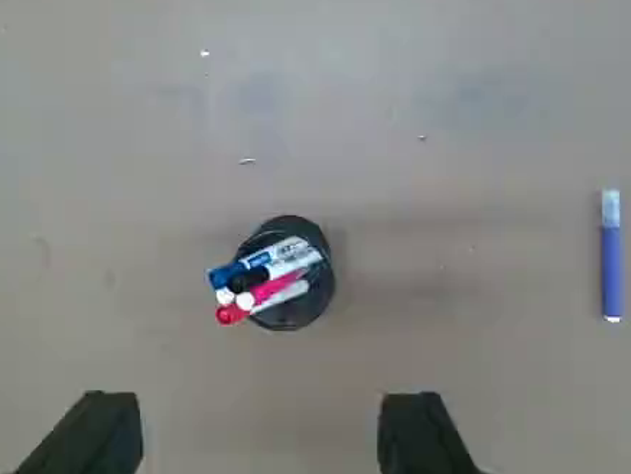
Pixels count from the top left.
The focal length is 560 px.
Query: So how far away from us is the point at (18, 62) in this picture (centimeters)?
Result: 54.2 centimetres
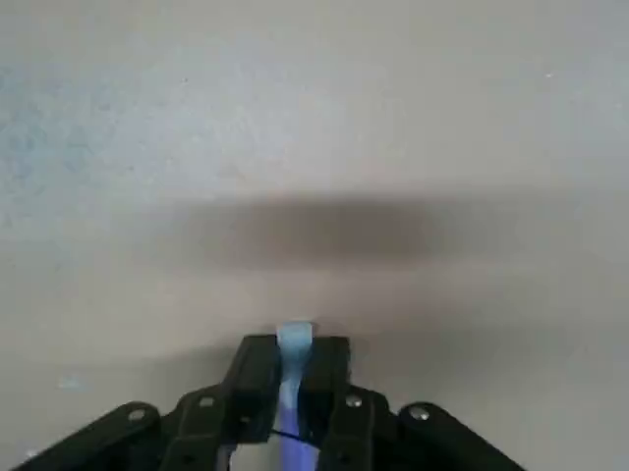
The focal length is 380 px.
Query: So how far away from us is the point at (204, 189) in this picture (centimeters)?
Result: 16.0 centimetres
